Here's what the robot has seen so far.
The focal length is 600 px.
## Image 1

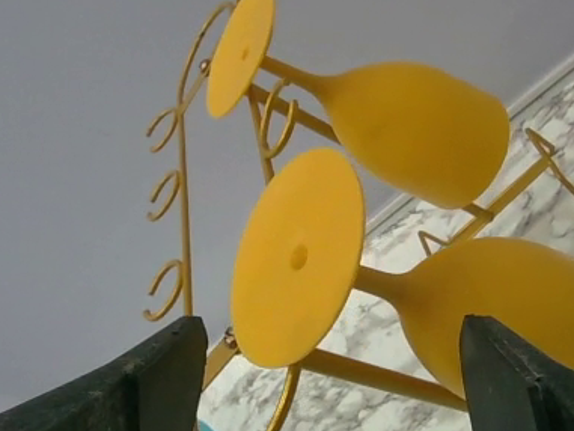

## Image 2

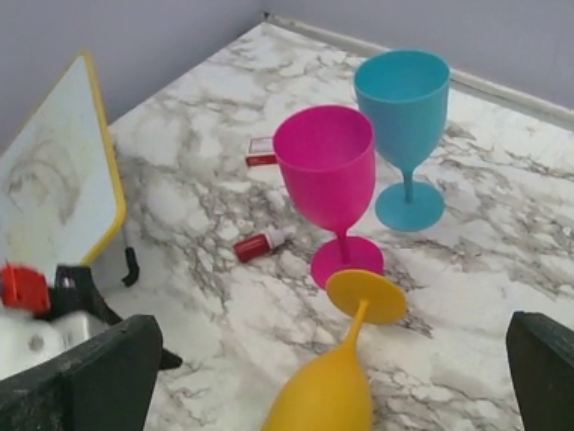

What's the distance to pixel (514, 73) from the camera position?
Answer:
28.7 inches
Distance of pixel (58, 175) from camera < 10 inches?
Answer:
no
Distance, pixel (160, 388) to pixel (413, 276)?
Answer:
10.2 inches
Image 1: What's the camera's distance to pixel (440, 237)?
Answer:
25.2 inches
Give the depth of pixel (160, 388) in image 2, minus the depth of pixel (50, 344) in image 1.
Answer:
-16.7 inches
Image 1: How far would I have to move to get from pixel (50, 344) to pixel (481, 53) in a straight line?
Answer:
30.5 inches
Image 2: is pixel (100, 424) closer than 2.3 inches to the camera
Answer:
no
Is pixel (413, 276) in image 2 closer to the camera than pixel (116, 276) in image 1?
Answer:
yes
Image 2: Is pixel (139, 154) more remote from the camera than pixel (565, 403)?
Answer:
yes
